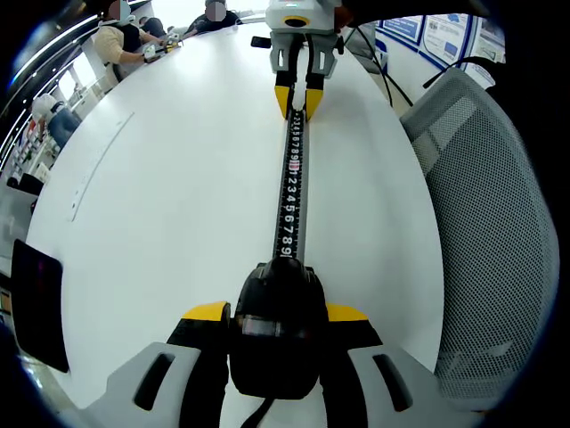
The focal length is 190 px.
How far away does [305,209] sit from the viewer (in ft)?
0.63

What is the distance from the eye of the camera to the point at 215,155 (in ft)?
0.75

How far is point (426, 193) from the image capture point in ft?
0.65

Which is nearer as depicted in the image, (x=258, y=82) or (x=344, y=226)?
(x=344, y=226)

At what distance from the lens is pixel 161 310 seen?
153mm

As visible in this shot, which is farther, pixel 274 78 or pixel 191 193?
pixel 274 78

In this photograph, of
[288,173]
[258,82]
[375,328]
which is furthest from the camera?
[258,82]

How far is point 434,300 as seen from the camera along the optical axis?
0.15 m

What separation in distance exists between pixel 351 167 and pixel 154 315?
0.29 m

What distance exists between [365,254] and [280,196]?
10.6 centimetres

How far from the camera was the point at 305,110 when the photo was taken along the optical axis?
239 mm

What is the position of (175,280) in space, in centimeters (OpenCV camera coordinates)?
(-11.2, 6.5, 16.7)

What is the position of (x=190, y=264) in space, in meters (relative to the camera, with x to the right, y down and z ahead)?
(-0.095, 0.048, 0.175)

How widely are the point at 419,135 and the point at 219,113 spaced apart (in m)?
0.33

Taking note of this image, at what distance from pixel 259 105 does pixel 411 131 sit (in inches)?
10.25

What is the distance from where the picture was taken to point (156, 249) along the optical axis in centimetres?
18.0

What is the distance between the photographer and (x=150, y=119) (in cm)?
27.8

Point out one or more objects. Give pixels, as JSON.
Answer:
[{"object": "black tape-measure case", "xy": [279, 349]}]
